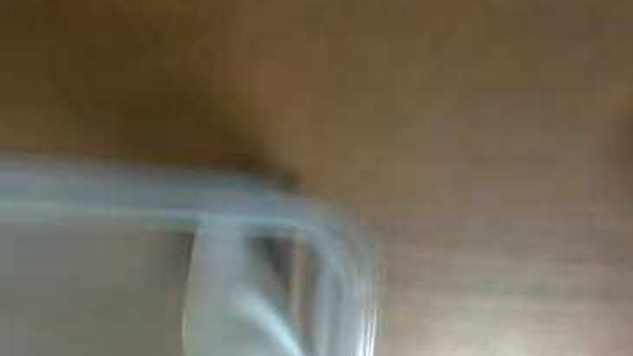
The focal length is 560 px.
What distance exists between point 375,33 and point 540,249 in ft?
0.39

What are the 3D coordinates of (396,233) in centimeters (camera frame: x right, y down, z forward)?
(3.3, 2.4, 24.8)

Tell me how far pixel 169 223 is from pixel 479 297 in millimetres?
141

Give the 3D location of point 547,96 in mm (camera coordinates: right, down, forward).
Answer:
(92, -33, 243)

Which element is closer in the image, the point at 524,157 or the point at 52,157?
the point at 52,157

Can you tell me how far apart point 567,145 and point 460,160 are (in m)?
0.04

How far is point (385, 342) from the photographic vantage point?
0.26 meters

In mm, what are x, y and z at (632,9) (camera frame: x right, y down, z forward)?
(123, -66, 241)

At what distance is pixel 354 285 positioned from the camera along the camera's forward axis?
250 mm

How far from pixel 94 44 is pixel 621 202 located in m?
0.23

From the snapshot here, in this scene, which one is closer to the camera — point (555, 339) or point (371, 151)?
point (371, 151)

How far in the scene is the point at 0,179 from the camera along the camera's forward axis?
223mm

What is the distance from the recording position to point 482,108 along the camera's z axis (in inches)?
9.50

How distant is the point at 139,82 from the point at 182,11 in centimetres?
3.3

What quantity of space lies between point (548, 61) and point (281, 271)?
13.9 cm

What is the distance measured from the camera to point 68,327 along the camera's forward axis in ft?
0.78

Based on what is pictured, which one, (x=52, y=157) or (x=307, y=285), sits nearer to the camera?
(x=52, y=157)

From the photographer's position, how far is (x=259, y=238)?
24.0 cm

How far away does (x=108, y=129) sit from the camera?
225 mm

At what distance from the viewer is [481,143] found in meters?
0.24

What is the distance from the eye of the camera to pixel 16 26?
0.21m
